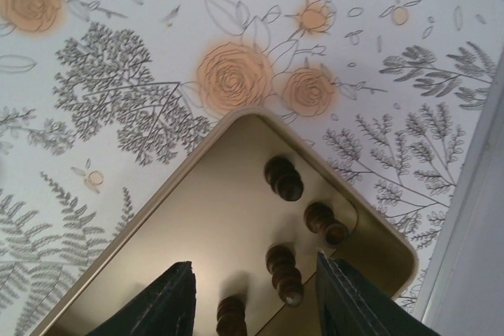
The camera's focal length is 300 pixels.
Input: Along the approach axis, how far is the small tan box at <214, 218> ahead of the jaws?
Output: 3 in
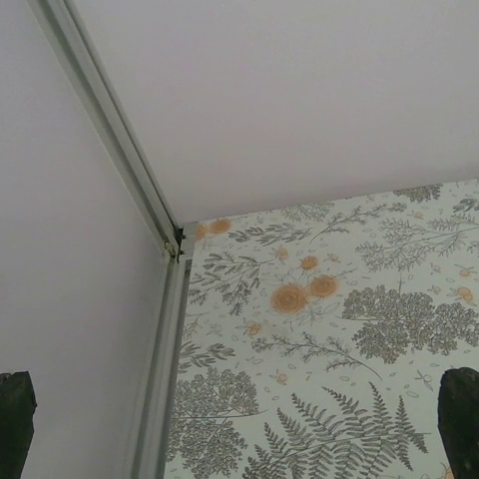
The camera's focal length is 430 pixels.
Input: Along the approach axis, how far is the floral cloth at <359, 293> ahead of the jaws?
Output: 13 in
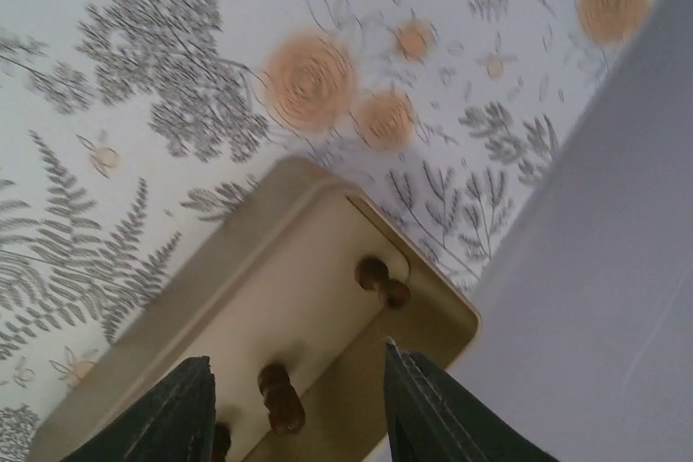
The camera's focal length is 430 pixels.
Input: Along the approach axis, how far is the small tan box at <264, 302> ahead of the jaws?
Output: 4 in
